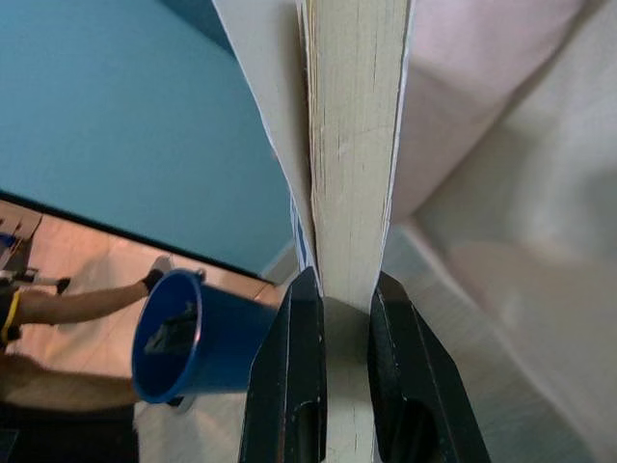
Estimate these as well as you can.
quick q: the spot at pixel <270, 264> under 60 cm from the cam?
No.
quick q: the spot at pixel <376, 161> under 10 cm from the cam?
Yes.
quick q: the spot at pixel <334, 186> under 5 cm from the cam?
No.
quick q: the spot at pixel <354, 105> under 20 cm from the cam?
Yes.
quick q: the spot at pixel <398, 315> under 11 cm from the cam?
Yes.
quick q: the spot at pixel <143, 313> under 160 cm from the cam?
Yes.
